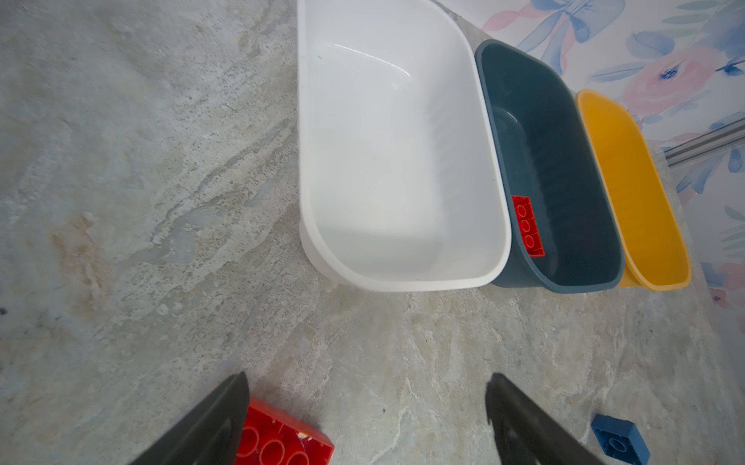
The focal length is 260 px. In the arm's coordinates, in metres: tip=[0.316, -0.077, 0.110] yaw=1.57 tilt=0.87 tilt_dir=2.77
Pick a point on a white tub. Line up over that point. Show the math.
White tub: at (404, 223)
Spot straight below the gripper: (307, 362)
Offset right in the picture ~ 0.082 m
Offset up in the picture ~ 0.108 m
Picture right, in the arm's axes = (cos(yaw), sin(yaw)) = (cos(1.57), sin(1.57)) = (0.001, 1.000)
Picture up, in the arm's axes = (-sin(yaw), cos(yaw)) = (-1.000, 0.001)
Move = offset right * picture right + offset up * picture up = 0.082 * (0.001, 1.000) + 0.108 * (-1.000, 0.001) = (-0.108, 0.082) m
New position = tip + move = (0.316, -0.077) + (-0.108, 0.082) = (0.208, 0.005) m
Length of the move = sqrt((-0.108)**2 + 0.082**2) = 0.136 m
Lined up to begin with (within 0.02 m)? 0.136 >= 0.02, so no
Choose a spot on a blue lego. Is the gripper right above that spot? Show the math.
Blue lego: at (619, 438)
Spot straight below the gripper: (307, 362)
Offset right in the picture ~ 0.314 m
Offset up in the picture ~ -0.077 m
Picture right, in the arm's axes = (cos(yaw), sin(yaw)) = (cos(1.57), sin(1.57)) = (0.001, 1.000)
Picture up, in the arm's axes = (-sin(yaw), cos(yaw)) = (-1.000, 0.001)
Move = offset right * picture right + offset up * picture up = 0.314 * (0.001, 1.000) + (-0.077) * (-1.000, 0.001) = (0.077, 0.314) m
New position = tip + move = (0.316, -0.077) + (0.077, 0.314) = (0.393, 0.237) m
Length of the move = sqrt(0.077**2 + 0.314**2) = 0.323 m
Lined up (within 0.02 m)? 0.323 >= 0.02, so no
